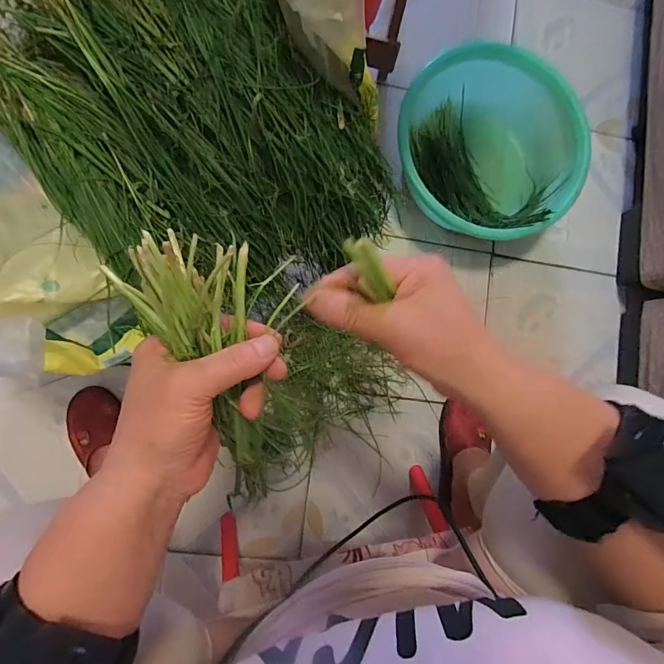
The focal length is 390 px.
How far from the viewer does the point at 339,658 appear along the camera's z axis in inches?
8.36

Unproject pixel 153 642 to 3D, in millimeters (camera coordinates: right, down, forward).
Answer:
(-140, 244, 307)

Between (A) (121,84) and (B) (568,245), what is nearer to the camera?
(A) (121,84)

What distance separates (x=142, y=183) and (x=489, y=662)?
467 mm

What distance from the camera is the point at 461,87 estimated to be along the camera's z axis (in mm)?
712

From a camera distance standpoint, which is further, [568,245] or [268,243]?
[568,245]

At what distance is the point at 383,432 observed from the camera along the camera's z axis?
710mm

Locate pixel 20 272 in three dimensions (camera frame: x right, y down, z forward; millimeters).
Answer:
(-315, -60, 395)

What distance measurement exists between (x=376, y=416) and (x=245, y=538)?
1.004 feet

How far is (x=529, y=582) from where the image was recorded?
1.025ft

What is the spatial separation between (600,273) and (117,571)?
882mm

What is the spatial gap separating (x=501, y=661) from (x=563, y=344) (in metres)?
0.687

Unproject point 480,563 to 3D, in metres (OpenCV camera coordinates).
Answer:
(0.135, 0.211, 0.356)

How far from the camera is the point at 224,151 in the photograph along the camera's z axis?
41.2 cm

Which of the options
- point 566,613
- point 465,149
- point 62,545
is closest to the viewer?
point 62,545

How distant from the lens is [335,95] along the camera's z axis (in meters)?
0.425

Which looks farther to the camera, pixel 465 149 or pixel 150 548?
pixel 465 149

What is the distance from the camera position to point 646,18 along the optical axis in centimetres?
77.7

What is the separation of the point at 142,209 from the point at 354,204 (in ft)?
0.742

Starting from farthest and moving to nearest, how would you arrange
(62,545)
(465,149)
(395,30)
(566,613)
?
(465,149) → (395,30) → (566,613) → (62,545)

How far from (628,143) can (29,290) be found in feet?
3.408

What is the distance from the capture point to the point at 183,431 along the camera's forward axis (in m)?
0.205

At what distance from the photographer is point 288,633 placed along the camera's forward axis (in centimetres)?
25.4
